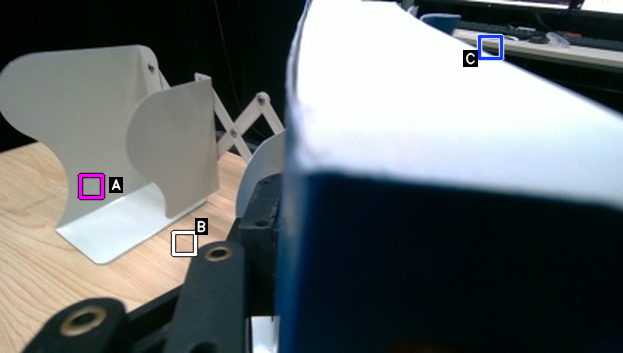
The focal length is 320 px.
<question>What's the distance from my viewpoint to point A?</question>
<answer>It's about 35.1 centimetres away.</answer>
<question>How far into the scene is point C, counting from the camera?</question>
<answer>120.6 centimetres.</answer>
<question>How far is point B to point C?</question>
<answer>~131.7 centimetres</answer>
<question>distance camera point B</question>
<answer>It's 33.4 centimetres away.</answer>
